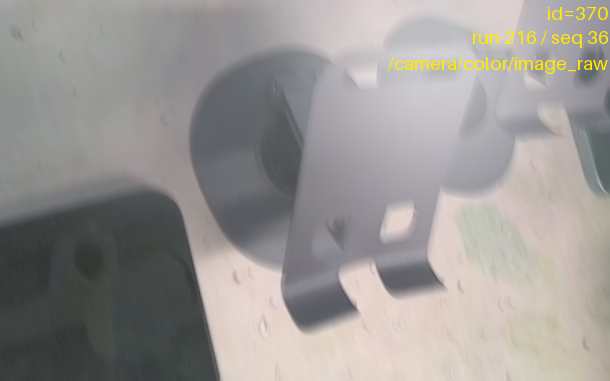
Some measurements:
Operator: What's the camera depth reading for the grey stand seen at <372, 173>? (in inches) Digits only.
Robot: 6.5
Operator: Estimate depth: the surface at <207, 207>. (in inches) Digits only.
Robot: 8.1
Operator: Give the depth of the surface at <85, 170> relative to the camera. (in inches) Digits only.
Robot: 7.6
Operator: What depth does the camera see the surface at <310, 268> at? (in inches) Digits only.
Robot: 7.0
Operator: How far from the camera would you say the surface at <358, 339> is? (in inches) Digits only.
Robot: 8.8
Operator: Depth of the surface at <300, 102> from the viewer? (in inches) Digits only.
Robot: 8.1
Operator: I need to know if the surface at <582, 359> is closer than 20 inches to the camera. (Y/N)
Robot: Y.
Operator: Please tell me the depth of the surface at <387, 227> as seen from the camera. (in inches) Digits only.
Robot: 7.6
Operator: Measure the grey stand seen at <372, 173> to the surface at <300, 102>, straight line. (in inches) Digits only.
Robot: 2.1
